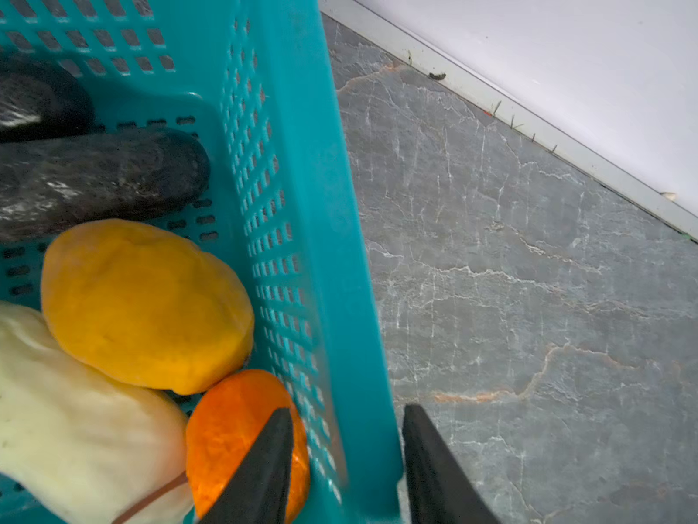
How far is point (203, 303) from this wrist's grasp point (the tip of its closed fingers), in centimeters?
6.8

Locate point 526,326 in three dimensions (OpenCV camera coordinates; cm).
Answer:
(13.4, 4.5, 22.8)

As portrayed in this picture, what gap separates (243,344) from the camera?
128 mm

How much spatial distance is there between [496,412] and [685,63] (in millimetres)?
240

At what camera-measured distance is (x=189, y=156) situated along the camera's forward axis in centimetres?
13.6

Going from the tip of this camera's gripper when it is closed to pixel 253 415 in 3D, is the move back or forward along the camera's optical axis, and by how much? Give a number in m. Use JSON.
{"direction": "forward", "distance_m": 0.018}

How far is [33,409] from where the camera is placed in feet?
0.36

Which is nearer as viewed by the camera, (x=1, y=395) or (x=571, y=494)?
(x=1, y=395)

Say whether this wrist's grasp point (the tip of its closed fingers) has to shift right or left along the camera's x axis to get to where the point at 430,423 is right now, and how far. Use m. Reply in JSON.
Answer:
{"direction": "right", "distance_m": 0.026}

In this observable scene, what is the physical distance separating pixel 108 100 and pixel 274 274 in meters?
0.13

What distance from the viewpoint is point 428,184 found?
0.21m

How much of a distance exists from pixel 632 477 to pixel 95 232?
40.7 cm

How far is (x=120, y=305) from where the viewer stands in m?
0.10

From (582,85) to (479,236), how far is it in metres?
0.13

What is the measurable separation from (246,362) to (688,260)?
386 millimetres

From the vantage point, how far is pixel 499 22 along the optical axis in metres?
0.20

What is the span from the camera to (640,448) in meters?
0.26

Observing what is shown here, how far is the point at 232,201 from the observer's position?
0.16m

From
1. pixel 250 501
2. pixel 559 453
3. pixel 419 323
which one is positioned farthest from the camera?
pixel 559 453

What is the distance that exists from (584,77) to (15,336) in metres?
0.35

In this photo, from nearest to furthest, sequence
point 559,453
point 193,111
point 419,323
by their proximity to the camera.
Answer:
1. point 193,111
2. point 419,323
3. point 559,453

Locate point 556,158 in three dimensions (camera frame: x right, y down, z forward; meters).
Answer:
(0.165, -0.077, 0.238)

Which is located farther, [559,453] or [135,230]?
[559,453]

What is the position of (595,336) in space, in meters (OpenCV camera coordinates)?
(0.200, 0.057, 0.246)

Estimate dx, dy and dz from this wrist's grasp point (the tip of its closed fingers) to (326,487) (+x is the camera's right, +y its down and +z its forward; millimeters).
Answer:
(-5, 25, 11)

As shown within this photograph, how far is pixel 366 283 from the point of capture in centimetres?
8.3

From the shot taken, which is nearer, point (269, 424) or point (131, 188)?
point (269, 424)
